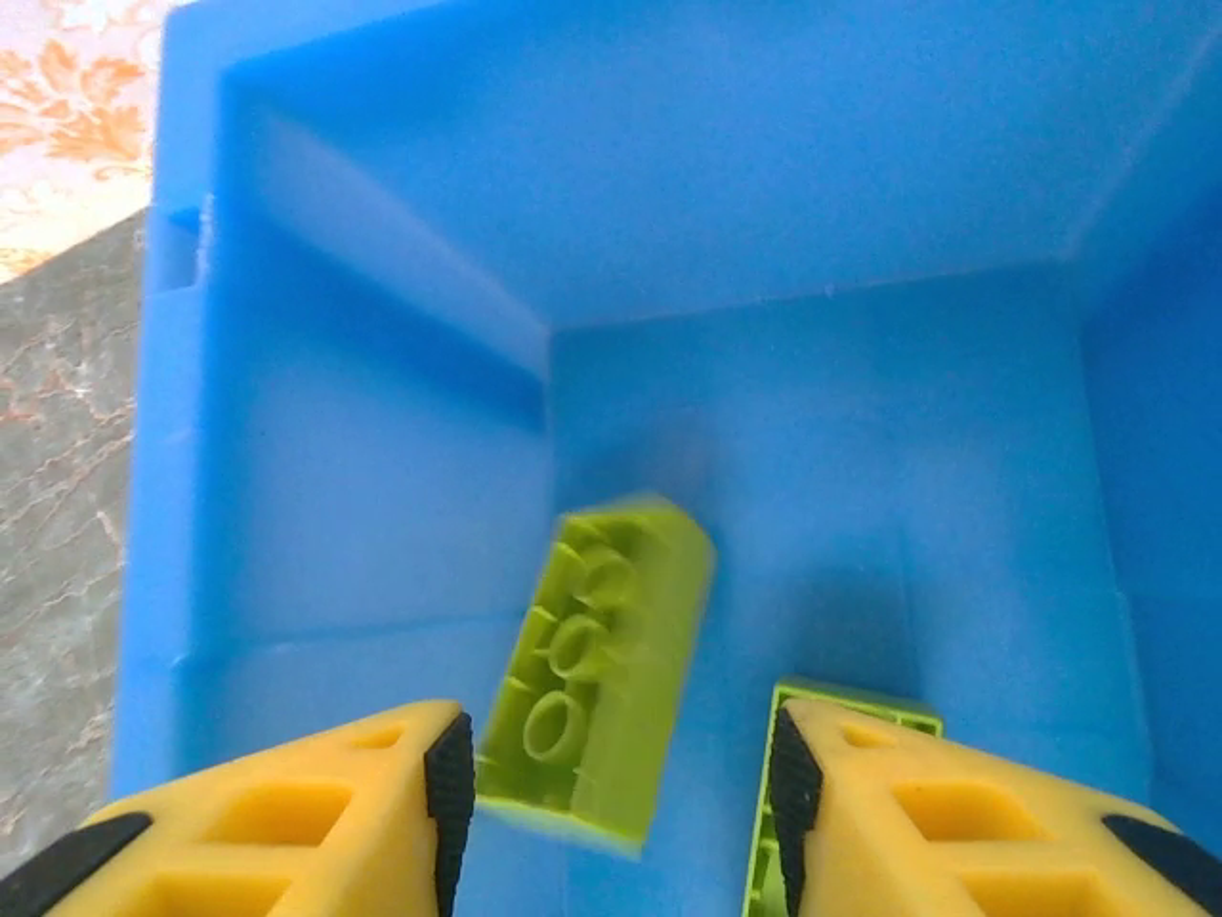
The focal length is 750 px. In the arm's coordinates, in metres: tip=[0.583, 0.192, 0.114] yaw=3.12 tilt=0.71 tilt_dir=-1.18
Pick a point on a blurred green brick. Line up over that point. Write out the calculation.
Blurred green brick: pixel (594, 671)
Where the gripper would land: (740, 668)
Error right in the image ≈ -0.019 m
Error up in the image ≈ 0.003 m
Image right, in the arm's axes = (cos(yaw), sin(yaw)) = (cos(3.12), sin(3.12)) = (-1.000, 0.022)
Image up, in the arm's axes = (-sin(yaw), cos(yaw)) = (-0.022, -1.000)
Move = error right × image right + error up × image up = -0.019 × (-1.000, 0.022) + 0.003 × (-0.022, -1.000) = (0.019, -0.003) m
Goal = tip + move = (0.583, 0.192) + (0.019, -0.003) = (0.602, 0.189) m
Distance to move = √(0.019² + (-0.003)²) = 0.019 m
Lined up to begin with (within 0.02 m)? 0.019 < 0.02, so yes
